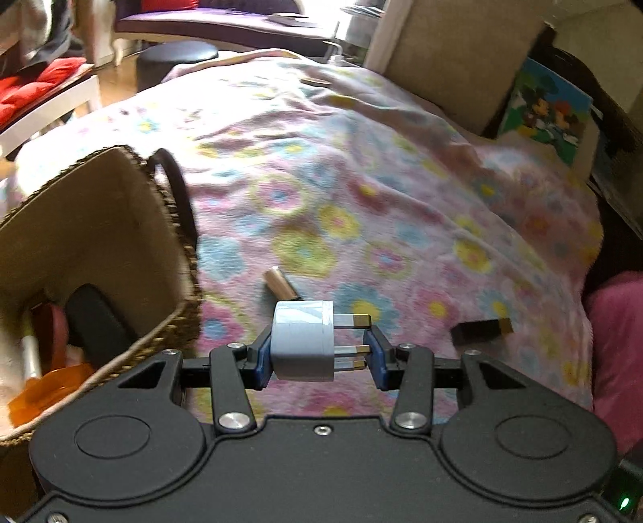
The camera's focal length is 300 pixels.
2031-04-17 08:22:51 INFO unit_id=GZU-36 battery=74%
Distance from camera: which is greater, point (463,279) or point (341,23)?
point (341,23)
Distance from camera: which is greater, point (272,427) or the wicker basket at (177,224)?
the wicker basket at (177,224)
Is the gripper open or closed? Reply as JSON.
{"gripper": "closed on an object"}
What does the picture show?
A black gripper holds a white plug adapter above a bed with a colourful floral blanket, beside a basket of small items.
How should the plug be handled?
Grip it by its plastic body and avoid knocking or bending the metal pins.
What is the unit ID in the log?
GZU-36
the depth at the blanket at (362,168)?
17in
